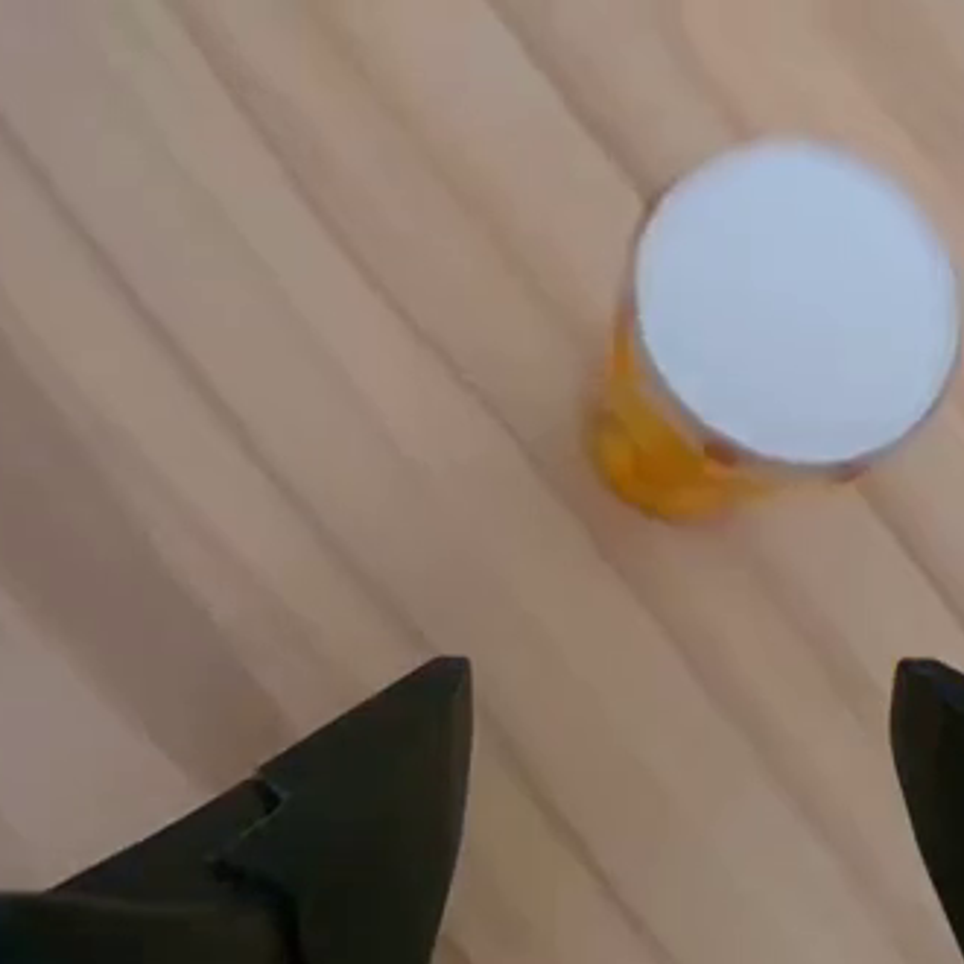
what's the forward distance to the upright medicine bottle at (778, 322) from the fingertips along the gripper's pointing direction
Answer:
3.1 cm along the approach axis.
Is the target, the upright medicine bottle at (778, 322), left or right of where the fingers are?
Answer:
Right, judging by the image.
